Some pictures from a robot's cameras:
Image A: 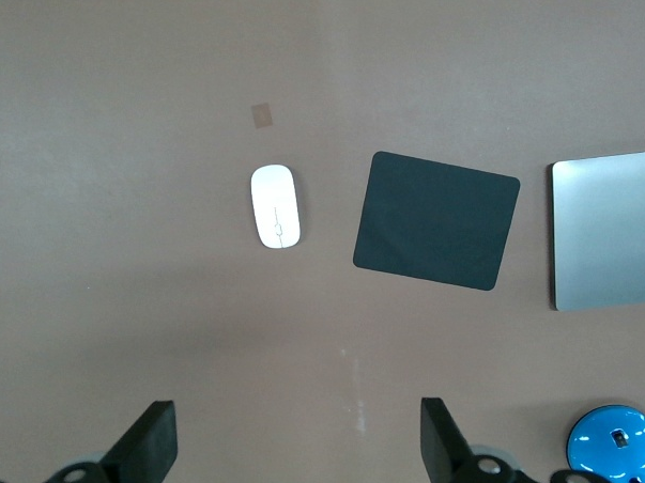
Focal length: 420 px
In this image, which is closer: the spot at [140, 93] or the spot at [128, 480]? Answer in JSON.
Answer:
{"answer": "spot at [128, 480]"}
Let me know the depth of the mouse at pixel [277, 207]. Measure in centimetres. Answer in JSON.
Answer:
{"answer_cm": 56.8}
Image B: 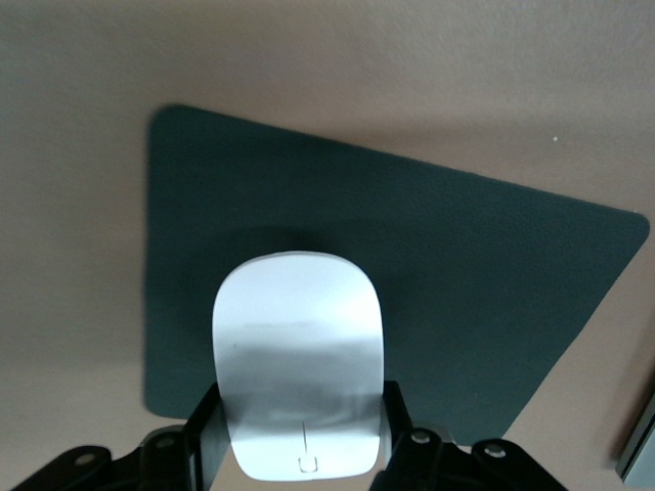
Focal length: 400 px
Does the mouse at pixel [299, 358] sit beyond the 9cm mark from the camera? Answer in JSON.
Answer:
{"answer": true}
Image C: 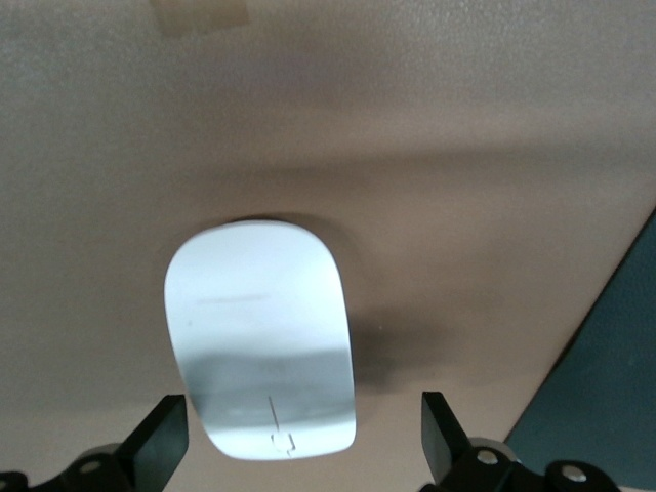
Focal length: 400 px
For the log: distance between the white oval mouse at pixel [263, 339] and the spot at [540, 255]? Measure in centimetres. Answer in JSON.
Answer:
{"answer_cm": 10.2}
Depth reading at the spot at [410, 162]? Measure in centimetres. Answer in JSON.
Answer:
{"answer_cm": 12.4}
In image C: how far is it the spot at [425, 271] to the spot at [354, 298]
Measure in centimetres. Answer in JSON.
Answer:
{"answer_cm": 2.8}
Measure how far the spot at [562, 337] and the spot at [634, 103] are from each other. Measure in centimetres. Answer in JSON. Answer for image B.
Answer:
{"answer_cm": 11.5}
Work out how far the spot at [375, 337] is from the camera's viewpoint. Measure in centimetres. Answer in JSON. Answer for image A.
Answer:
{"answer_cm": 60.1}
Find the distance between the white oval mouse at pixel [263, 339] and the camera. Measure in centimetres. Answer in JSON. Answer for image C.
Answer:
{"answer_cm": 13.7}
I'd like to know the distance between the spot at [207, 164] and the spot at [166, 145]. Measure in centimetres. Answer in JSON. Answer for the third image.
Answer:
{"answer_cm": 1.3}
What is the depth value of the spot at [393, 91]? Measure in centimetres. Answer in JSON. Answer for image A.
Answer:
{"answer_cm": 55.6}
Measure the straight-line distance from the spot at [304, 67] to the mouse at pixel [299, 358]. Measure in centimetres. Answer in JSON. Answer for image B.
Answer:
{"answer_cm": 10.1}
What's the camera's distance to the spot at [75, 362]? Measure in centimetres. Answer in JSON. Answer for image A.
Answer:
{"answer_cm": 61.1}
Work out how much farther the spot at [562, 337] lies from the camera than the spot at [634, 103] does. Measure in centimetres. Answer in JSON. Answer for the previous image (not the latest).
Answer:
{"answer_cm": 5.7}
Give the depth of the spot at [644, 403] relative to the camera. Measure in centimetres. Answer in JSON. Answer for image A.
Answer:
{"answer_cm": 61.3}
